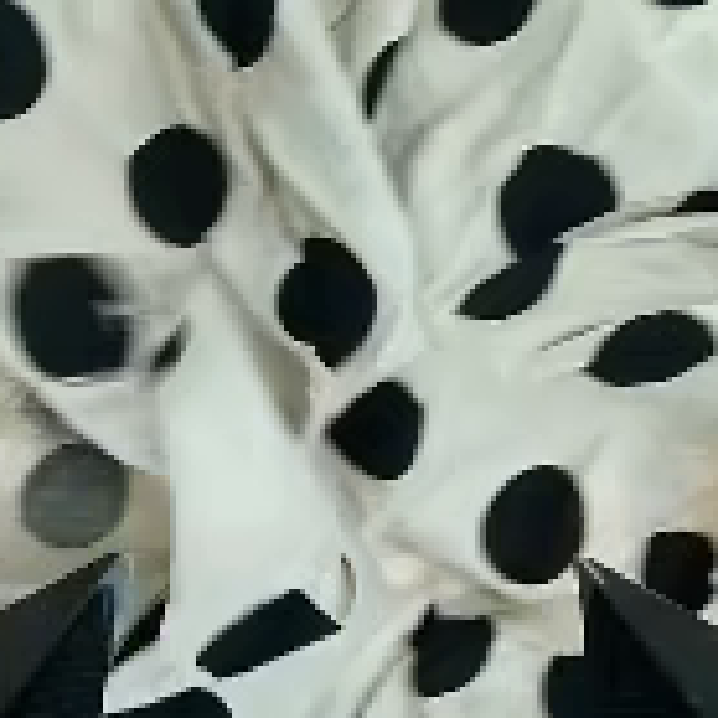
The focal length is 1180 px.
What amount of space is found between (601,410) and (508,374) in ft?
0.081

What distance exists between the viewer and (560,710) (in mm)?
279

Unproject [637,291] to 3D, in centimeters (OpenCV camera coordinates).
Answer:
(6.3, -1.5, 27.3)

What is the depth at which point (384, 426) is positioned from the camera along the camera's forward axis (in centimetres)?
26.6

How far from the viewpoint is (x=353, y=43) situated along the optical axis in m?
0.258

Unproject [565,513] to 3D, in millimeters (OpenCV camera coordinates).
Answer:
(49, 37, 281)

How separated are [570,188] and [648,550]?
0.295 ft

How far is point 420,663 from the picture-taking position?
284 mm

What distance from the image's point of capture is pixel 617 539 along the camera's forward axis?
286mm

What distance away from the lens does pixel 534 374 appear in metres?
0.276

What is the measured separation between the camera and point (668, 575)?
289 mm

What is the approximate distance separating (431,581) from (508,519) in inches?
0.97

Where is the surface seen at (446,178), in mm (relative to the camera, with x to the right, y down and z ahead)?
(19, -40, 266)

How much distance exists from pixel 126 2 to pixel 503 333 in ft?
0.356

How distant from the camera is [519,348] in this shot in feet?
0.895

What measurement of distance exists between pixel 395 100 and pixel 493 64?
0.073 feet

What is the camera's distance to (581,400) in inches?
10.99
